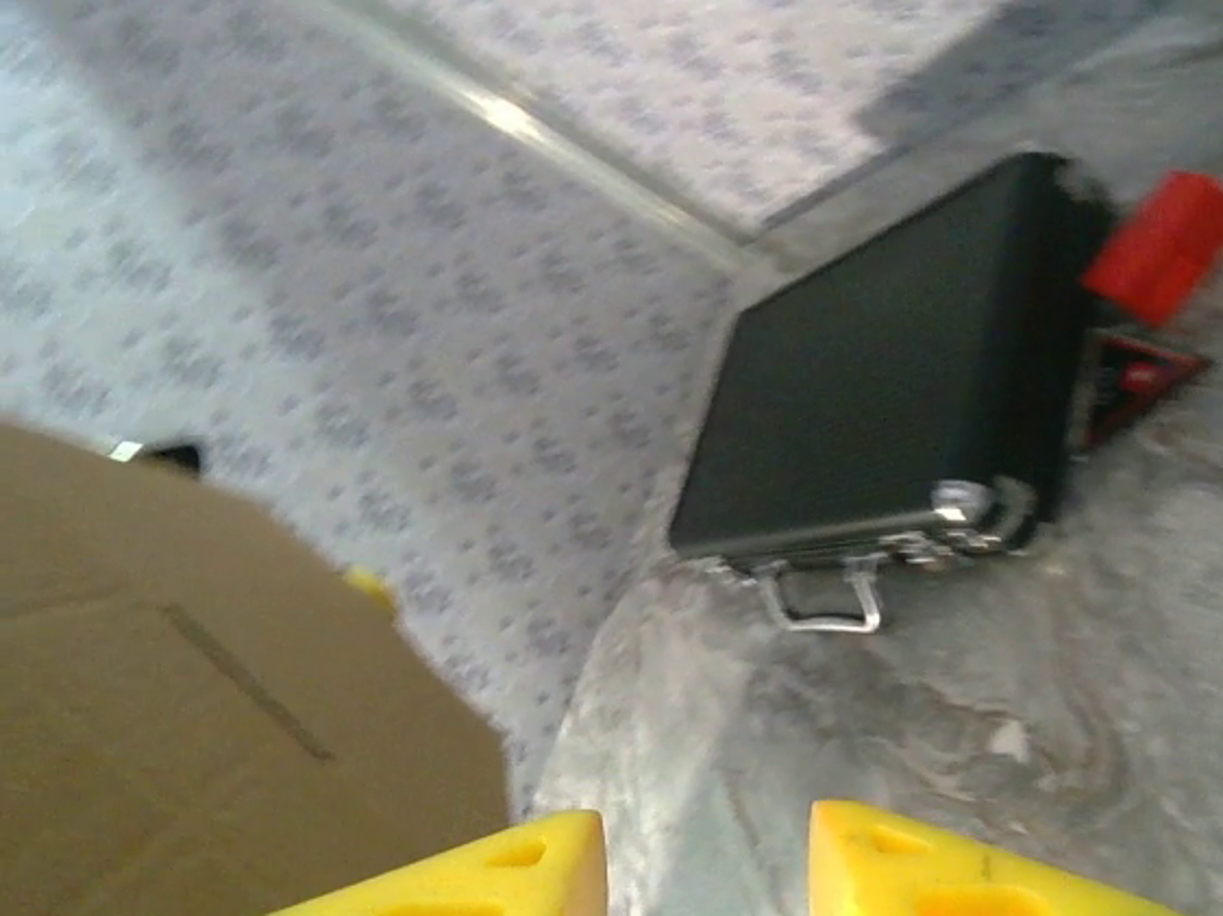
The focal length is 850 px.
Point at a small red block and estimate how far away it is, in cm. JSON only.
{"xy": [1154, 262], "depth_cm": 37.1}
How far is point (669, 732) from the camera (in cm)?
63.8
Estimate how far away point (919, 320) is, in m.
0.442
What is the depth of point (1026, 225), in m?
0.404
